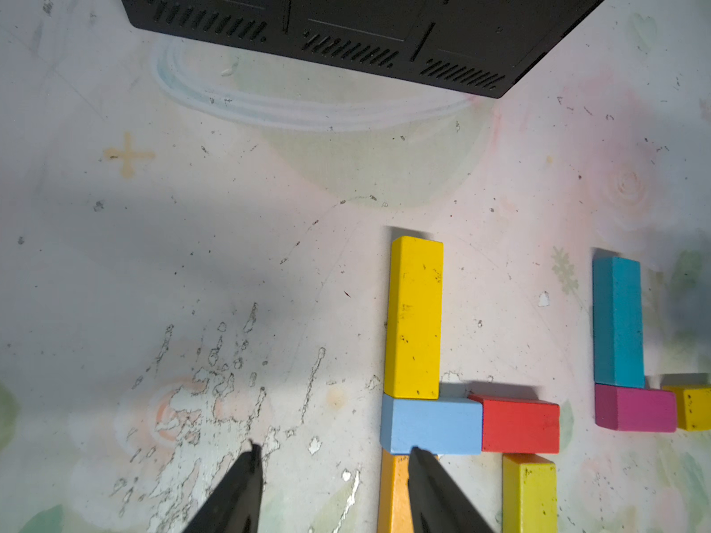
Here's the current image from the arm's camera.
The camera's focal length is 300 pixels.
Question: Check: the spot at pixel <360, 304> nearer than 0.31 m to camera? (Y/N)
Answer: Y

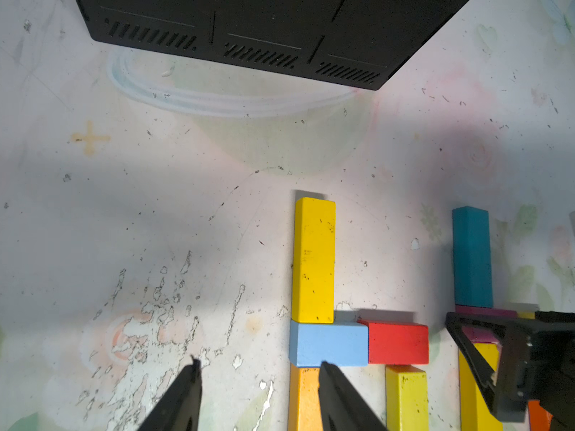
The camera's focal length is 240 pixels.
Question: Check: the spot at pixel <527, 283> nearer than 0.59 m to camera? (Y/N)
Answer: Y

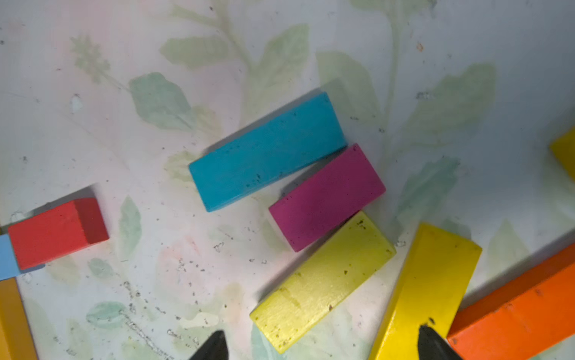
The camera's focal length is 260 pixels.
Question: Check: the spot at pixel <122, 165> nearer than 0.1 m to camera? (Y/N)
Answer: N

